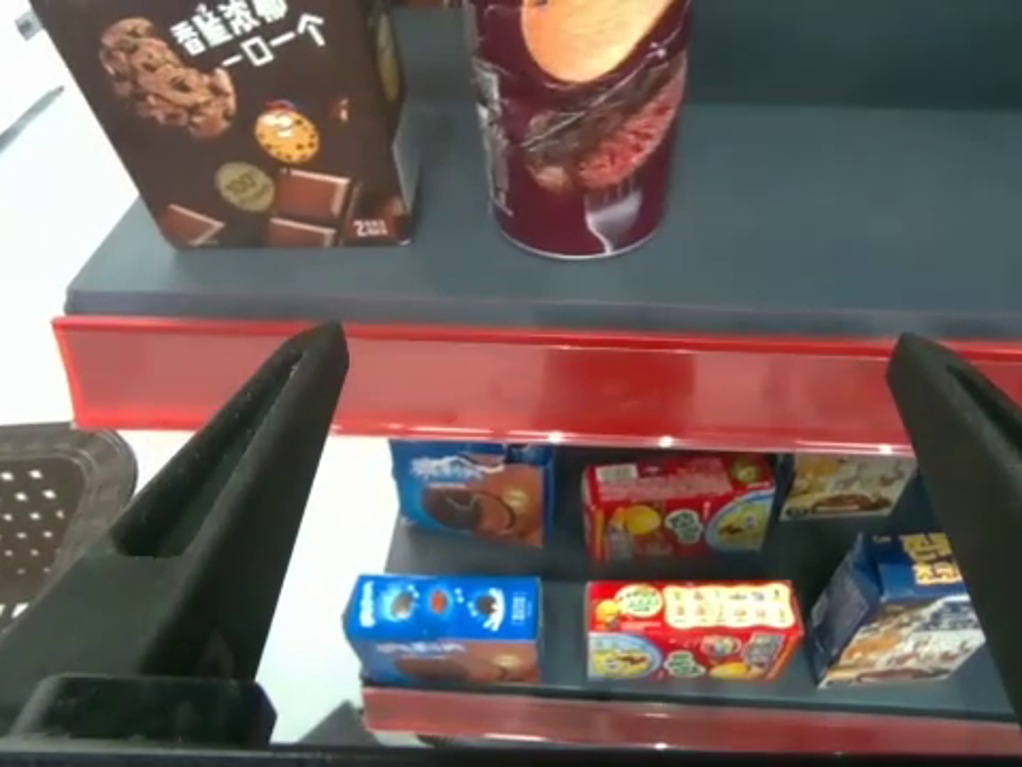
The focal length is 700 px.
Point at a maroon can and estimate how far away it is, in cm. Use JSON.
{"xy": [584, 128], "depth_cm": 20.6}
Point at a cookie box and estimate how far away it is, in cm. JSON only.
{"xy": [231, 118], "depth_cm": 20.9}
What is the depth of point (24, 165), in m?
1.799
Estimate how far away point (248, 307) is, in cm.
23.4
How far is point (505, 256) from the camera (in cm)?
24.6
